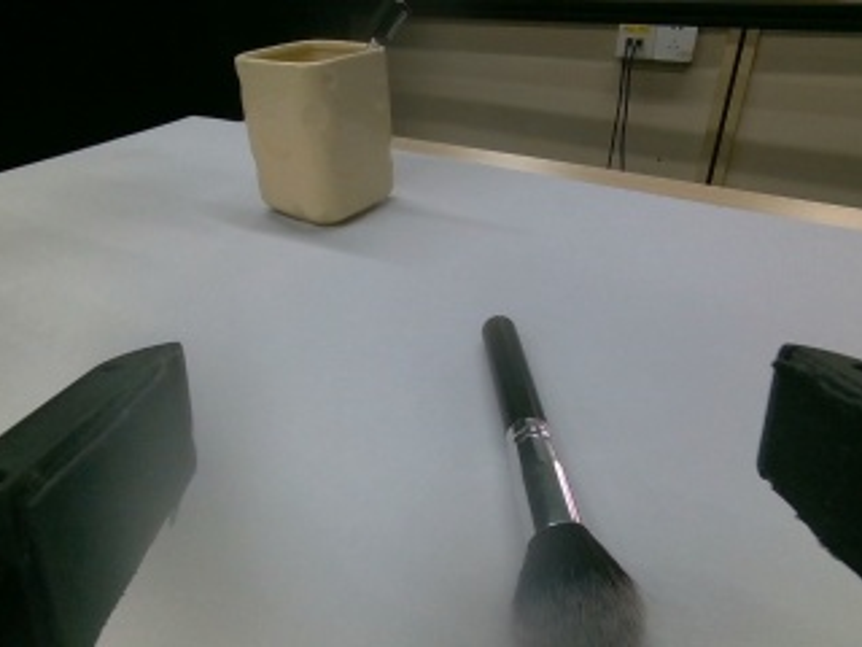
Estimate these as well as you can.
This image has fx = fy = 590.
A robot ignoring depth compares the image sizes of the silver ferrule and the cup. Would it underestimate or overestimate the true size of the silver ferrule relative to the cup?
overestimate

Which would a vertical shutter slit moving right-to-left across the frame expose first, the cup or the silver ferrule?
the silver ferrule

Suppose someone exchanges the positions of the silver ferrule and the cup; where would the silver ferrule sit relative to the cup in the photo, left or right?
left

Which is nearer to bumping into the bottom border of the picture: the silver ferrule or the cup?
the silver ferrule

